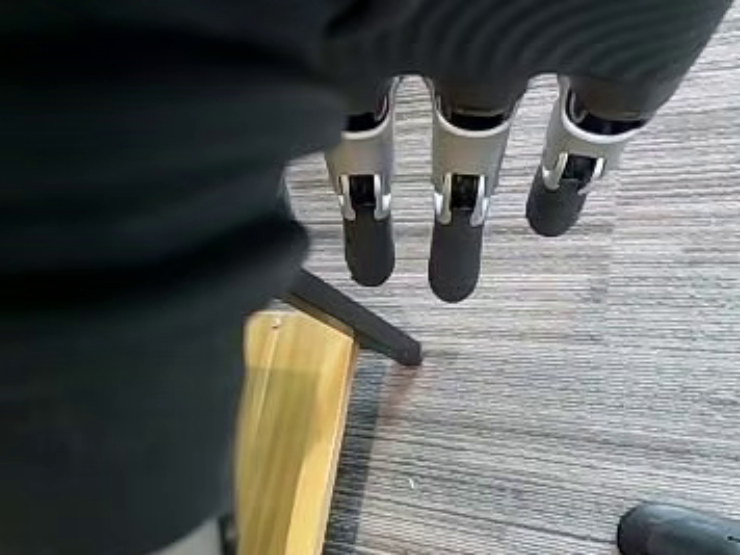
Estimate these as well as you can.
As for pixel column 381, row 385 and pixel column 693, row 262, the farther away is pixel column 381, row 385.
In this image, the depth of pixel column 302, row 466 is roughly 0.548 metres.
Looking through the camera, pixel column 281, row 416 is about 0.565 metres away.
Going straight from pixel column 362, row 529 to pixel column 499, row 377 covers 0.204 metres.
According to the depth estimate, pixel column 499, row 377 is 0.595 metres from the camera.
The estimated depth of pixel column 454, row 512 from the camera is 0.576 metres.
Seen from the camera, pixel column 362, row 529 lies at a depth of 0.614 metres.
